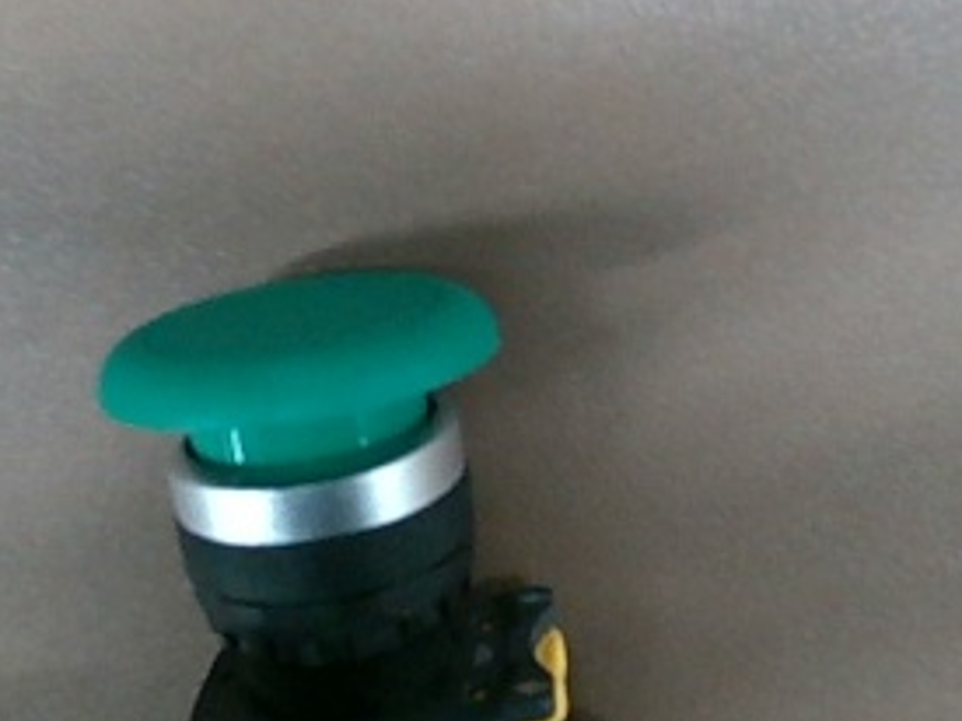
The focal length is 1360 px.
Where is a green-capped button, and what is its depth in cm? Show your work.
Pixel: (302, 376)
Opposite edges: (99, 400), (489, 357)
Apparent span = √((489 − 99)² + (400 − 357)²) = 392 px
Physical span ≈ 3.9 cm
Depth = focal length × physical span ÷ apparent span = 1360 × 3.9 ÷ 392 = 13.5 cm
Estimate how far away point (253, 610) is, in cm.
13.4
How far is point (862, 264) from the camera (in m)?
0.145
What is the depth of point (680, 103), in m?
0.143
